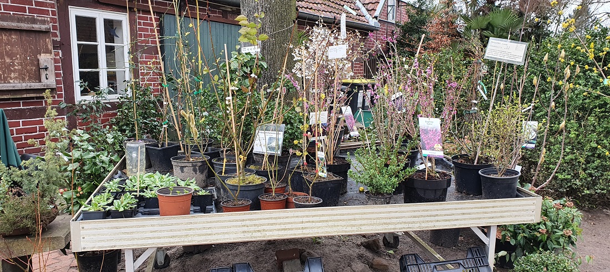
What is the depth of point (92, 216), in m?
2.074
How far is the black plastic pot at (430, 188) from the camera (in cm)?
270.9
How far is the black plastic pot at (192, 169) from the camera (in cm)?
298.6
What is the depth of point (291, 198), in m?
2.570
